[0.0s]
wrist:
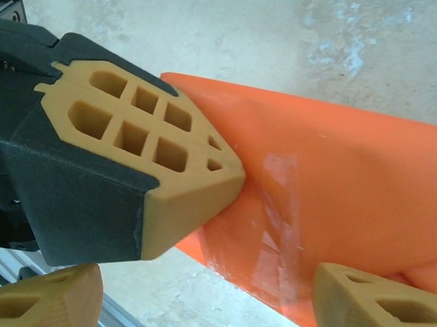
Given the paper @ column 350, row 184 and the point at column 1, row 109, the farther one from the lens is the paper @ column 350, row 184.
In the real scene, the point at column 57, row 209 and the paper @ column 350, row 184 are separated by 3 inches, point to point.
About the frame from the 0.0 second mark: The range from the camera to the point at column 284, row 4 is 11 inches.
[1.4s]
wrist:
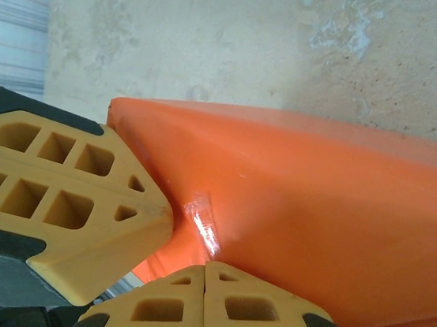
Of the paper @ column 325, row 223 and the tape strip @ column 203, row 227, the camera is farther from the tape strip.
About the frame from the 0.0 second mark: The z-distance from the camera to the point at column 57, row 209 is 3 inches.
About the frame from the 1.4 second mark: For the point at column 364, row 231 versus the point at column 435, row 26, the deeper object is the point at column 435, row 26.
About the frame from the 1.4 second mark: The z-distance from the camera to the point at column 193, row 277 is 3 inches.
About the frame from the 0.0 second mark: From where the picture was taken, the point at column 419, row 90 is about 8 inches away.
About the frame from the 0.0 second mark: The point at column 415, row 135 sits 3 inches from the camera.
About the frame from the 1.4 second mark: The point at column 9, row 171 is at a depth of 3 inches.
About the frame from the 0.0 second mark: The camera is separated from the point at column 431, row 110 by 8 inches.
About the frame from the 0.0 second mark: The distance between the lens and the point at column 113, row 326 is 14 inches.
